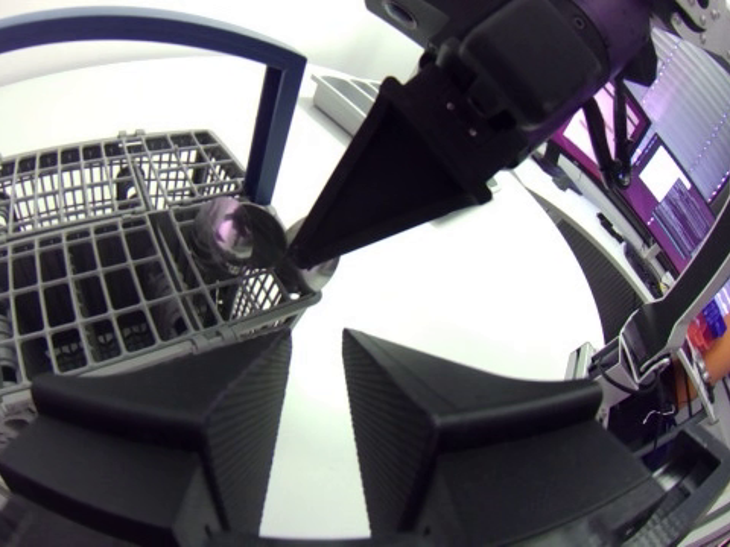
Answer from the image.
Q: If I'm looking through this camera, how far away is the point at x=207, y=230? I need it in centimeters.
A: 13cm
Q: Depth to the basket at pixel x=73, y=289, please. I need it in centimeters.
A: 10cm
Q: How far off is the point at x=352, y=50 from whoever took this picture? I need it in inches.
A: 36in
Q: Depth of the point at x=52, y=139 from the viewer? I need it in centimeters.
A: 26cm
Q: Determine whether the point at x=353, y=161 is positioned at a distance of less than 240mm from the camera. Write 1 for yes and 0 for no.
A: 1
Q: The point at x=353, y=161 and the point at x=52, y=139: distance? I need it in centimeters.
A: 41cm
